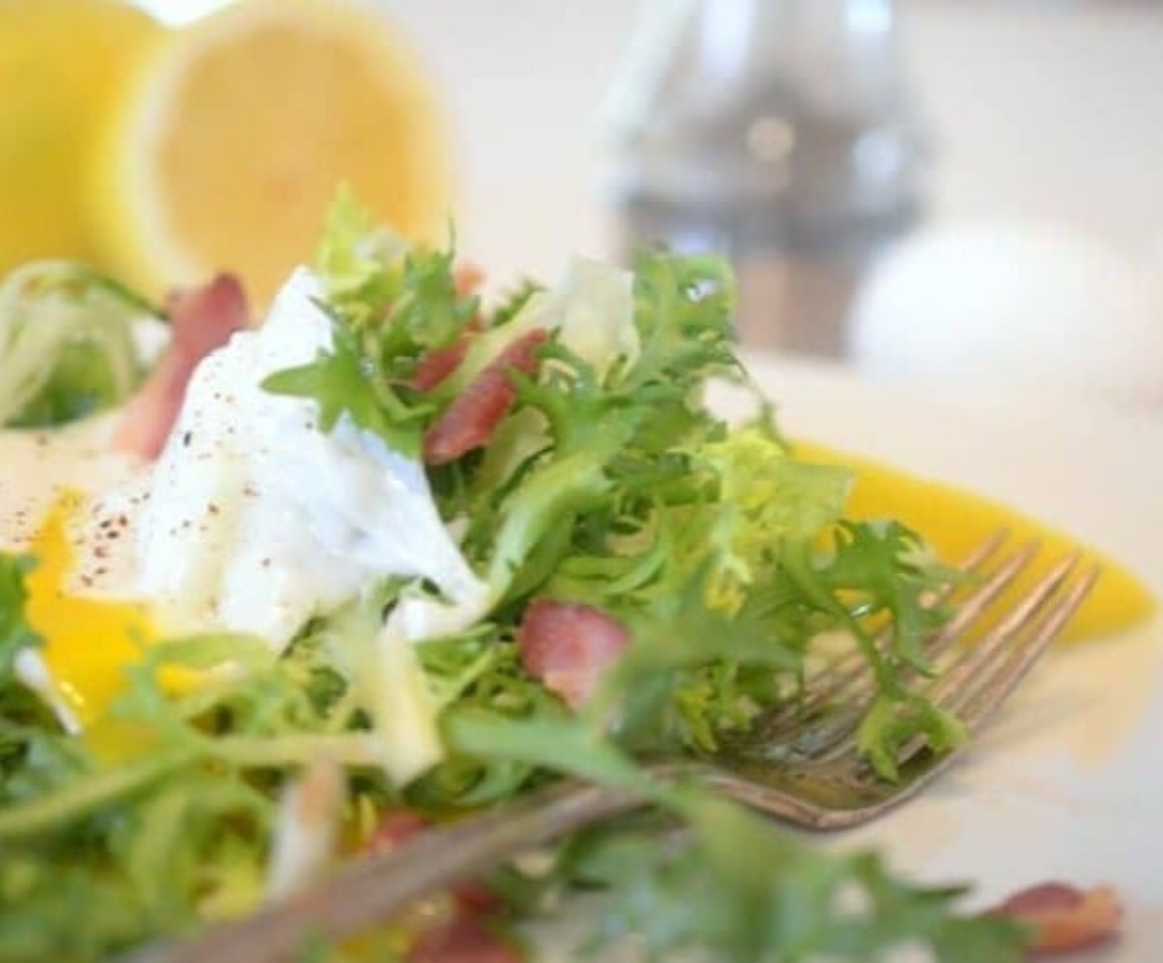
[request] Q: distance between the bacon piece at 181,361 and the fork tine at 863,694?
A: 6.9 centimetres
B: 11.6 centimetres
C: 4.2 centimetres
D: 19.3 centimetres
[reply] B
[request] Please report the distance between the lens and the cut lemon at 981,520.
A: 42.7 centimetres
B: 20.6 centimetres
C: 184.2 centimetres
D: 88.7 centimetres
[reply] A
